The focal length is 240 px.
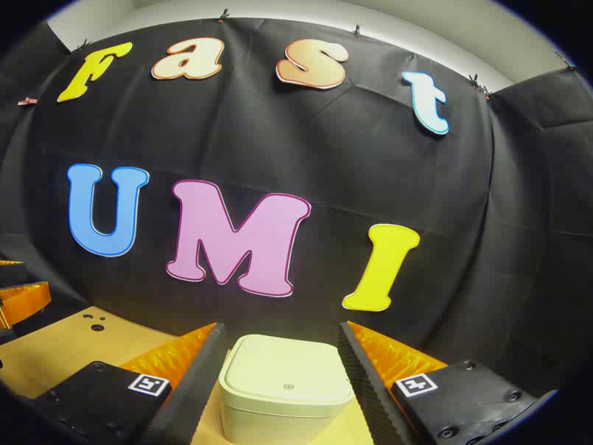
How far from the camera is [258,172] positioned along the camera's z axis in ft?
1.853

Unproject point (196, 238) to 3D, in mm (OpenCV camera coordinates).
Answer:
(-253, 45, 569)

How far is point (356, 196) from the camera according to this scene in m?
0.592

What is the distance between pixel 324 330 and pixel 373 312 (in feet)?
0.525

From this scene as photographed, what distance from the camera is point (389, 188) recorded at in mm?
596

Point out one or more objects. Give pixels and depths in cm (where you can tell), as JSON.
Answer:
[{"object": "lid", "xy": [286, 370], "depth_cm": 30.1}, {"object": "garbage bin", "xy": [283, 414]}, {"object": "desktop", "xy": [62, 355]}]

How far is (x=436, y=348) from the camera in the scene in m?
0.620

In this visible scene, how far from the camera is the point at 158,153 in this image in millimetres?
526

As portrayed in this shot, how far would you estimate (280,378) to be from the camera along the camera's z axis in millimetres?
276

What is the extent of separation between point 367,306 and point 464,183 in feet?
1.746

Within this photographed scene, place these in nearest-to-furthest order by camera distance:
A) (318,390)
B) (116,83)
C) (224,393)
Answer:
(224,393) < (318,390) < (116,83)

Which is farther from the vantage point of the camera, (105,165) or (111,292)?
(111,292)

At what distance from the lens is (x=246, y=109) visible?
1.772ft

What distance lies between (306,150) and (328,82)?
0.798ft

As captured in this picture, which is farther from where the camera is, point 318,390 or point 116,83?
point 116,83

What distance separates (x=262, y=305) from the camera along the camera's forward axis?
627mm

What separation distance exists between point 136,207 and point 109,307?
0.513 meters

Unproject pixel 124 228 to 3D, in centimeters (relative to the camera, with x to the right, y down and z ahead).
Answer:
(-47.7, 1.5, 54.1)
